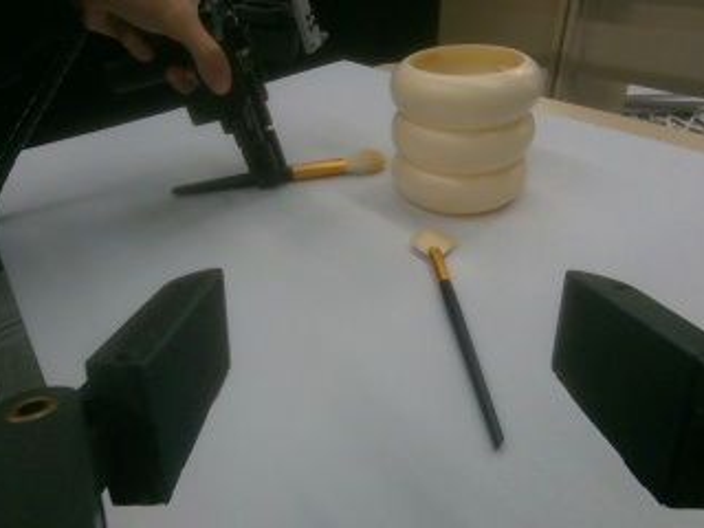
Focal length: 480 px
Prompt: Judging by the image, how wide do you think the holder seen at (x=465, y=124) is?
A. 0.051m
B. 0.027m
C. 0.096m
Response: C. 0.096m

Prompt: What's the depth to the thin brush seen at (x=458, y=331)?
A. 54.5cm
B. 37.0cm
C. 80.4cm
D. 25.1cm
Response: D. 25.1cm

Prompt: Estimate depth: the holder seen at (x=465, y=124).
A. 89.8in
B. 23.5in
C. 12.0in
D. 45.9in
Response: C. 12.0in

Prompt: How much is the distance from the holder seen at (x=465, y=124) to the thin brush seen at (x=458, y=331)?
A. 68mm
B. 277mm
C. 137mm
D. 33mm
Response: C. 137mm

